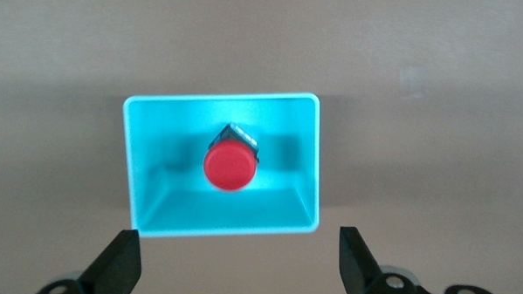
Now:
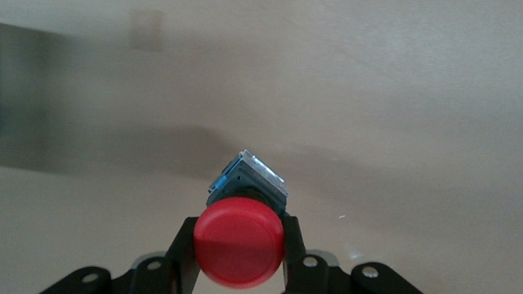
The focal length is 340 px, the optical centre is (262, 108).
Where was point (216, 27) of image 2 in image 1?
[462, 72]
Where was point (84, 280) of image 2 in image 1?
on the gripper
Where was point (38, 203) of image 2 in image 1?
[330, 235]
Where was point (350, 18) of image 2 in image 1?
out of view
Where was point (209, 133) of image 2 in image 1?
[462, 154]
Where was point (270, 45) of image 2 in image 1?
[503, 79]
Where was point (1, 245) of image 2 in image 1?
[300, 276]
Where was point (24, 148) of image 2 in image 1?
hidden
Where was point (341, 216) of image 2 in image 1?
out of view
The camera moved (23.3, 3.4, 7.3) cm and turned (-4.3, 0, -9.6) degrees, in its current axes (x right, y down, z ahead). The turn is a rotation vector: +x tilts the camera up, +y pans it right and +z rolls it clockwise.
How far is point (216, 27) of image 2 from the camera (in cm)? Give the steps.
In image 1: (462, 72)
Lens distortion: small
Corrected for the turn = (462, 72) rotated by (4.3, 0, 9.6) degrees = (469, 80)
Shift in x = 469 − 216 = 253 px
Pixels from centre = 469 − 262 = 207 px
Depth = (focal length × move right − pixels from centre × move ahead) ÷ shift = (340 × 23.3 − 207 × 7.3) ÷ 253 = (7922 − 1511.1) ÷ 253 = 6410.9 ÷ 253 = 25.3 cm
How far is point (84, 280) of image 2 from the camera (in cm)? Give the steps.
In image 1: it moves with the camera, so can't triangulate
Depth ≈ 10.5 cm
